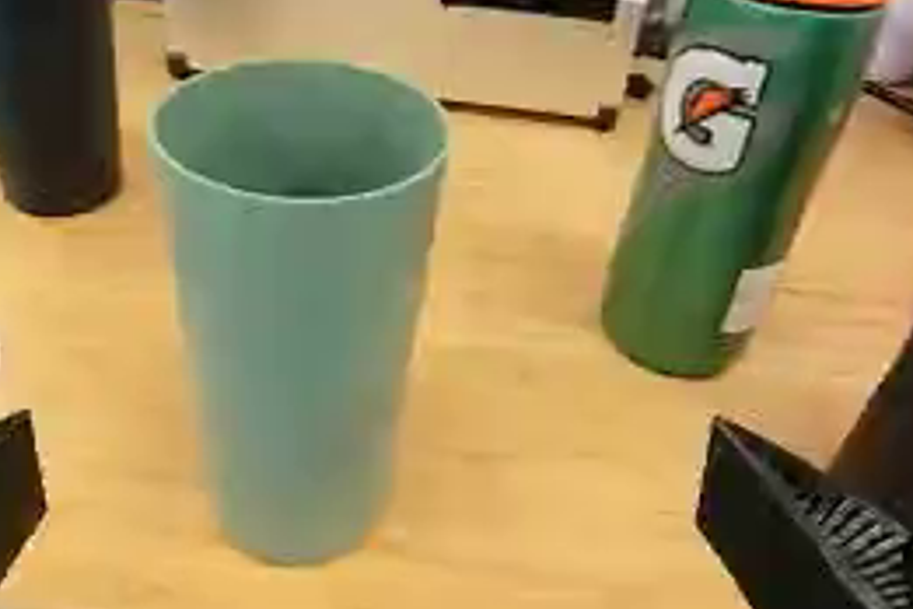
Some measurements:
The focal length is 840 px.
Q: If you stood where the camera is, facing the same way, which way, left or right, would you turn your head to look straight at the green cup?
A: left
Q: A card covers exactly one half of the image, right or left. Which half must it be if the green cup is hidden?
A: left
